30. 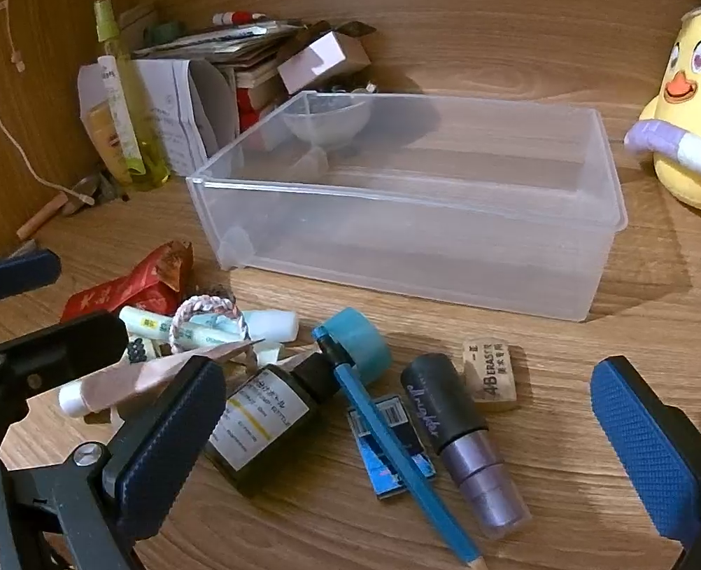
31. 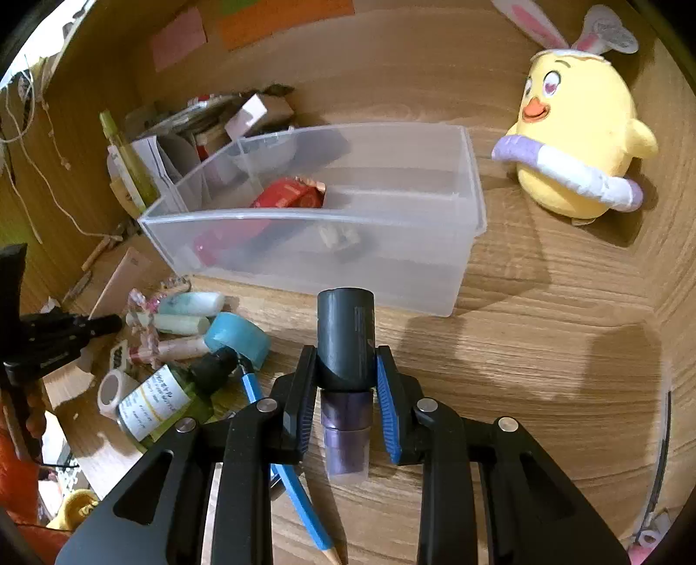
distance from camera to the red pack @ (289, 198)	23.8 cm
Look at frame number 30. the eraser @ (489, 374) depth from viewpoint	20.1 cm
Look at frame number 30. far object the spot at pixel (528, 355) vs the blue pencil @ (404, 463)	the spot at pixel (528, 355)
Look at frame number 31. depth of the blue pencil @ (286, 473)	10.3 cm
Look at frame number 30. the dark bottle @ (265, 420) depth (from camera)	17.1 cm
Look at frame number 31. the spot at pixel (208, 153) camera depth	30.9 cm
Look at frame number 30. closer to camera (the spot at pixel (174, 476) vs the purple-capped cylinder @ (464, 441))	the spot at pixel (174, 476)
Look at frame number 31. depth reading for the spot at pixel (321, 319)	11.0 cm
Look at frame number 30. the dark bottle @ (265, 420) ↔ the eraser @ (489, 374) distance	10.8 cm
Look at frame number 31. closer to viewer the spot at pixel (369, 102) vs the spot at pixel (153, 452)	the spot at pixel (153, 452)
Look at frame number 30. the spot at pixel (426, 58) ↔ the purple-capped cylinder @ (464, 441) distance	38.8 cm
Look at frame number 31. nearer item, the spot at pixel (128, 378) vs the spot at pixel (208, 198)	the spot at pixel (128, 378)
